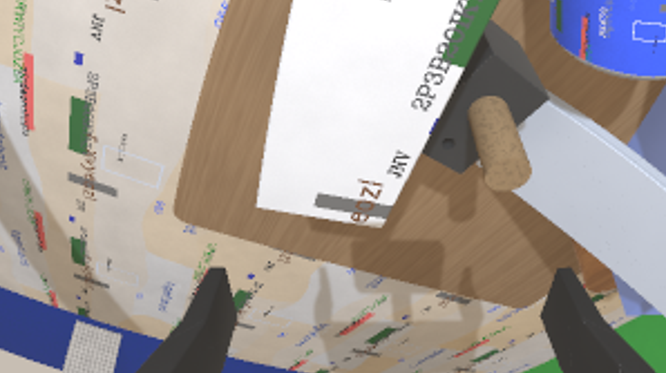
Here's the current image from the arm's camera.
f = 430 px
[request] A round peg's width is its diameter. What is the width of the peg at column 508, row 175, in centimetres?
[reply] 1.9
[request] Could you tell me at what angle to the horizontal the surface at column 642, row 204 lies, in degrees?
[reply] 45
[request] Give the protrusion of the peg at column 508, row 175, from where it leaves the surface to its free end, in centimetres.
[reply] 3.9
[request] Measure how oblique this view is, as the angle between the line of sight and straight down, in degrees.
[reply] 48
